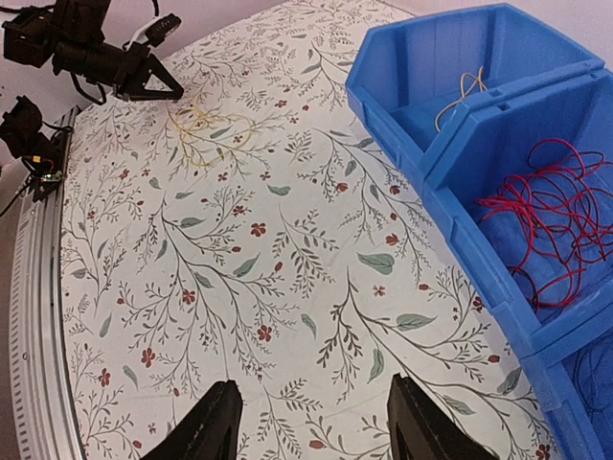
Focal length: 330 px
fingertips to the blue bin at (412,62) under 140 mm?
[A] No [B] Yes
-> A
